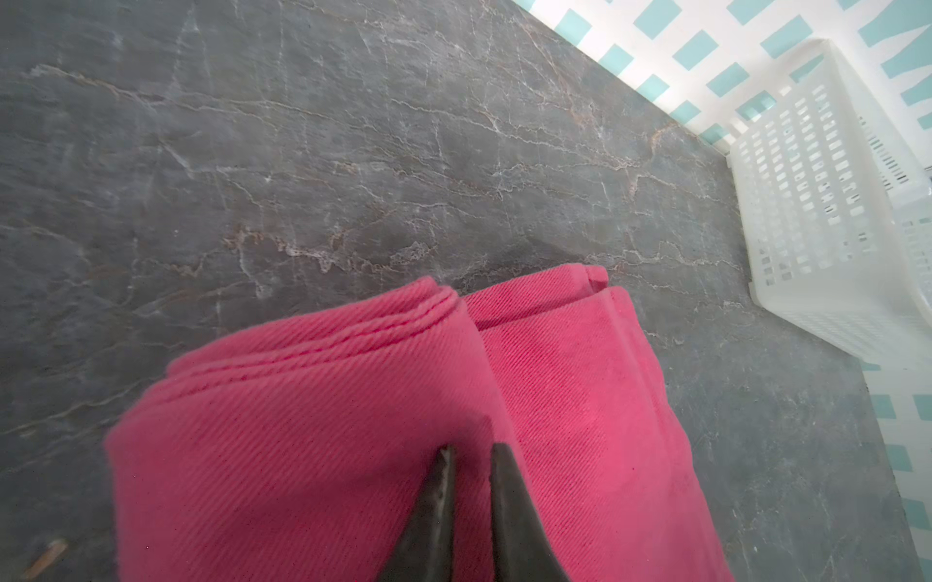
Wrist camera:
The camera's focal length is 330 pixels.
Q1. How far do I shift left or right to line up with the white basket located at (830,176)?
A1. 30.5 cm to the right or so.

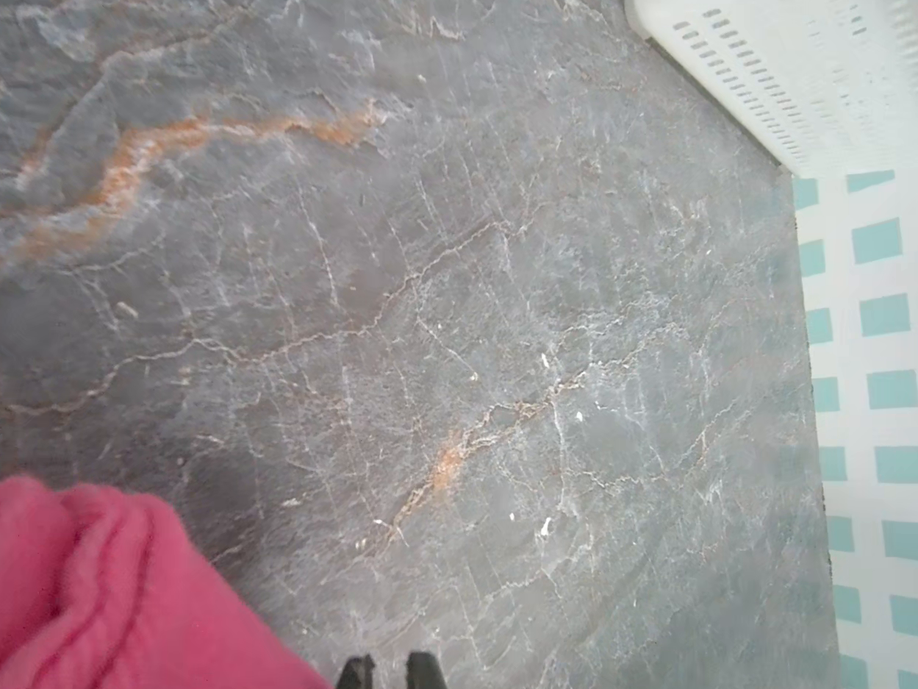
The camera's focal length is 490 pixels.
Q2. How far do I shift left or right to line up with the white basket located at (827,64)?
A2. 23.2 cm to the right or so.

